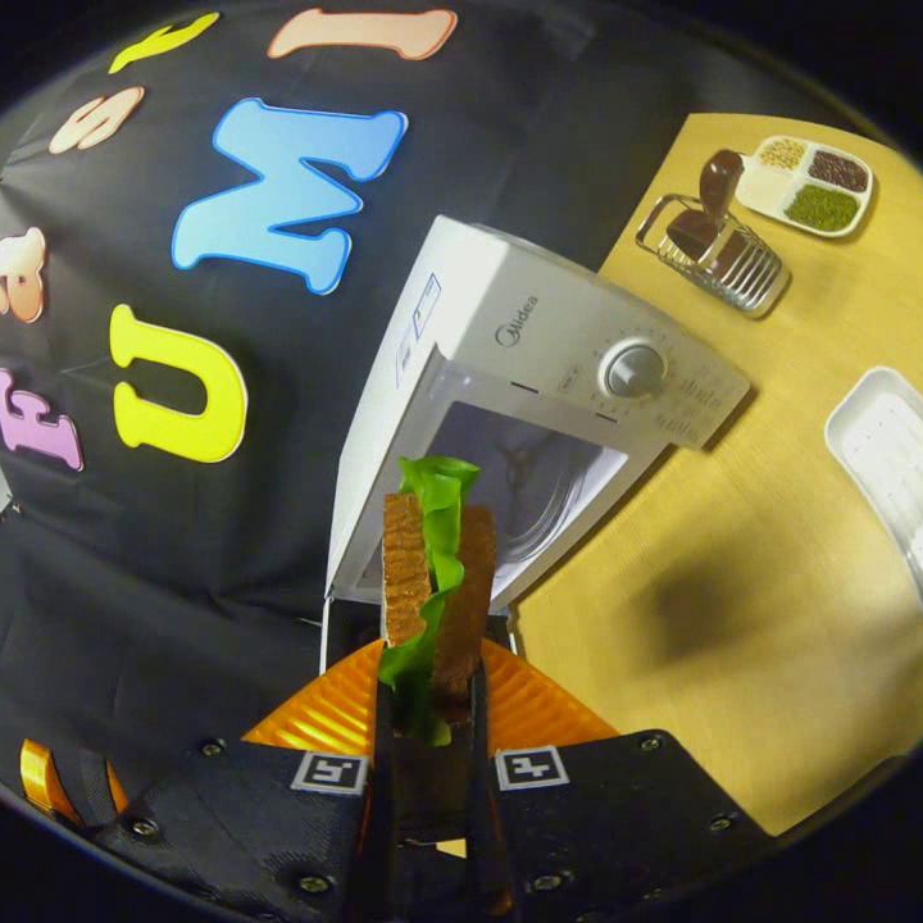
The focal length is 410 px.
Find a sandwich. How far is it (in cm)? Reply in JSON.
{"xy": [439, 530], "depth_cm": 12.9}
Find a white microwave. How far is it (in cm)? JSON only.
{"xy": [541, 380], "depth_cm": 22.6}
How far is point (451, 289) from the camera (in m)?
0.221
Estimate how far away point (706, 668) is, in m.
0.231
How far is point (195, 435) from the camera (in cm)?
67.0
